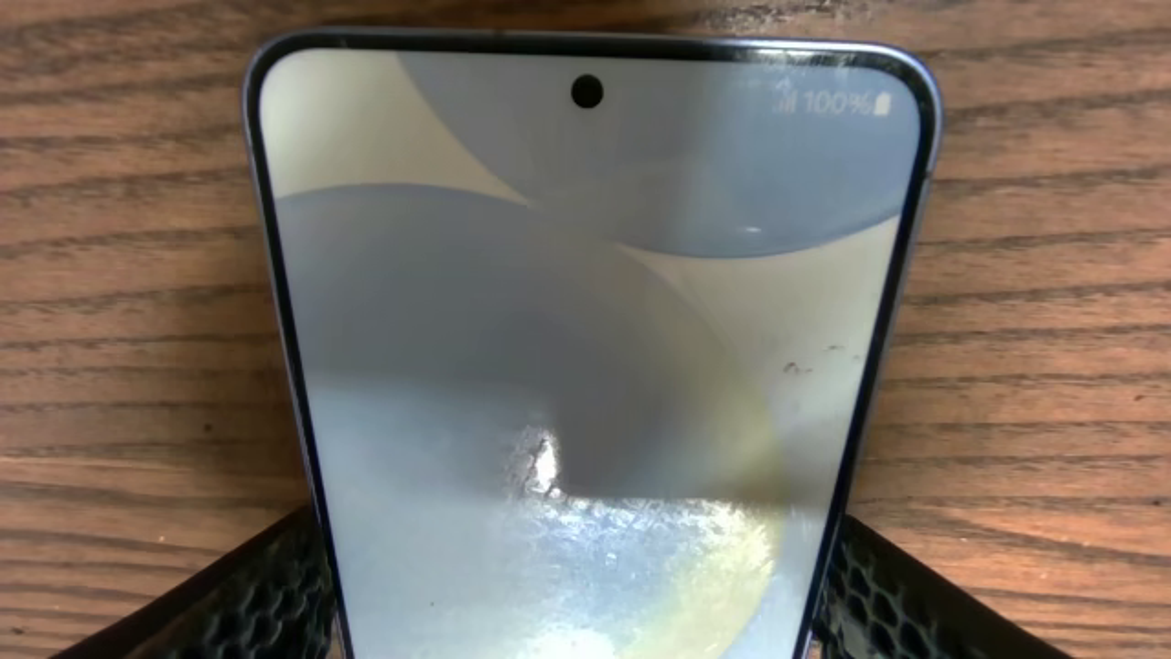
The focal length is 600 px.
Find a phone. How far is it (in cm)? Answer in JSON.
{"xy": [591, 220], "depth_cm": 7.3}
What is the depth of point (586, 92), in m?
0.068
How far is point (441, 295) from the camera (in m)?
0.077
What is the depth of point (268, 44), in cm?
6.9
